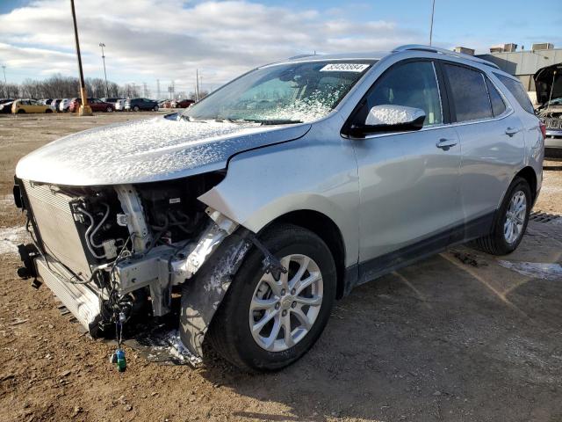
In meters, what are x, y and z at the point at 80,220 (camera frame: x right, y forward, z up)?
(-1.03, 2.32, -0.05)

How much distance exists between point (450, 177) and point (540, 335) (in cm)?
129

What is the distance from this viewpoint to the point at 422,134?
3.31m

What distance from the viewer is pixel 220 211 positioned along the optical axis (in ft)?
7.22

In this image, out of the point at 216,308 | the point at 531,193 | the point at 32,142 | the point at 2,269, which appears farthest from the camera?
the point at 32,142

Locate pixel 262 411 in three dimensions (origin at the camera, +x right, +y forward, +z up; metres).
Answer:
(-0.10, 2.37, -1.05)

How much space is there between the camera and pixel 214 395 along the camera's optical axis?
2496mm

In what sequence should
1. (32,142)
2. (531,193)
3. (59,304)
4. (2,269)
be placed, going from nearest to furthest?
(59,304) → (2,269) → (531,193) → (32,142)

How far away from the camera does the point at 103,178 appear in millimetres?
2170

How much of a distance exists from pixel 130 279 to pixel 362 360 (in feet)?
4.97

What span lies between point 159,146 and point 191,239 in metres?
0.53

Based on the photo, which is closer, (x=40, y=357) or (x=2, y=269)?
(x=40, y=357)

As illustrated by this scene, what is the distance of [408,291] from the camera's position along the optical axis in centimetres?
384

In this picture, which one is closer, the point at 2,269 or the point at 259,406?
the point at 259,406

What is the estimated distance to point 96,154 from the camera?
8.06 ft

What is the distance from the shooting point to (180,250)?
2330 millimetres

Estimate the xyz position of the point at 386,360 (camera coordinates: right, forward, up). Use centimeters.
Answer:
(66, 283, -93)

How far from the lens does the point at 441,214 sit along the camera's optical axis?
3582mm

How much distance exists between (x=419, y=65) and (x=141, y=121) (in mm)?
2206

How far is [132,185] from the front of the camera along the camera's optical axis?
222cm

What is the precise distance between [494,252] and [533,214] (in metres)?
2.30

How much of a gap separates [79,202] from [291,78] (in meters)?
1.86

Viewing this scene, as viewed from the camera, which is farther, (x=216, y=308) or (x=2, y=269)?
(x=2, y=269)
